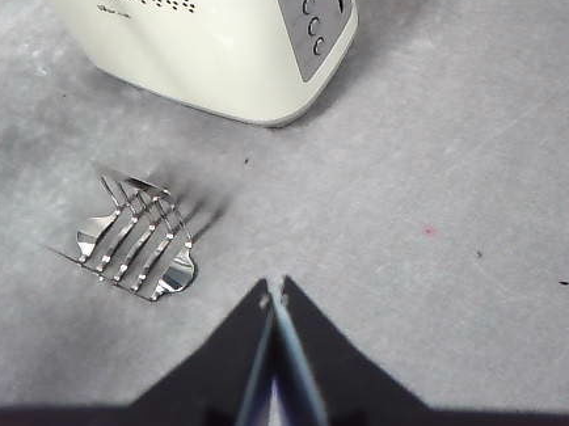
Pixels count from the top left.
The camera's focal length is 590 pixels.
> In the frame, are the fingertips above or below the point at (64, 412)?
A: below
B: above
B
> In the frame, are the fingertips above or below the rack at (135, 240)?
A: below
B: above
A
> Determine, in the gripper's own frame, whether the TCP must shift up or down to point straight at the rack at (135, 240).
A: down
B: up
A
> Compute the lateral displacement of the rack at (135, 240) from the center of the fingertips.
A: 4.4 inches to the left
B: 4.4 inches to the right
A
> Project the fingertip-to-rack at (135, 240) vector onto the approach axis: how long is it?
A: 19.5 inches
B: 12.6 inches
B
